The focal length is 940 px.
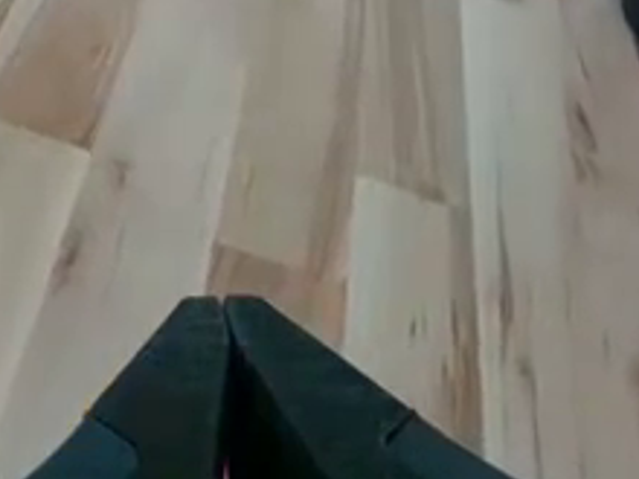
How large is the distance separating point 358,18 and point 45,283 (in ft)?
0.634

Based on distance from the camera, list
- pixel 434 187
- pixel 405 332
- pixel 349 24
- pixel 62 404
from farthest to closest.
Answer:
pixel 349 24, pixel 434 187, pixel 405 332, pixel 62 404

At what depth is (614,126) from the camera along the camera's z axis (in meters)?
0.411

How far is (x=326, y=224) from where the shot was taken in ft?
1.023

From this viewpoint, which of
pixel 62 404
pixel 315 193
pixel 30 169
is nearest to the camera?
pixel 62 404

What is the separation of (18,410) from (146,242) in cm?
6.8

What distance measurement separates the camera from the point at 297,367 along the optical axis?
86 millimetres

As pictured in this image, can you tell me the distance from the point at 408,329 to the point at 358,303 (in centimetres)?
1.7

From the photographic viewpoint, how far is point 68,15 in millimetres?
324

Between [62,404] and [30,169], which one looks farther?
[30,169]

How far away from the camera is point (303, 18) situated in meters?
0.376

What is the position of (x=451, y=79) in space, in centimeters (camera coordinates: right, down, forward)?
(5.1, -6.4, 38.8)

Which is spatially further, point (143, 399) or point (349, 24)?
point (349, 24)

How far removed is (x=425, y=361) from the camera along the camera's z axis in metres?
0.293

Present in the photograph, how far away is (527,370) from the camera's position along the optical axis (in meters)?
0.309

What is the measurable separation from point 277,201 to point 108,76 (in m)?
0.072

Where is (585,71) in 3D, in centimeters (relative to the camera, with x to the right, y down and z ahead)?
(11.2, -7.4, 43.1)

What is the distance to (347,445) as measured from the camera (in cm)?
7.1

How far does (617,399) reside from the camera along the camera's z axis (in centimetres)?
31.6

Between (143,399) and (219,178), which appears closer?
(143,399)

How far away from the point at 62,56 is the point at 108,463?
0.877 ft

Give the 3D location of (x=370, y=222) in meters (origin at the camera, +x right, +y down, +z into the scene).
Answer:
(0.015, -0.006, 0.321)

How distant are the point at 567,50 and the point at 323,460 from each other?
395 mm
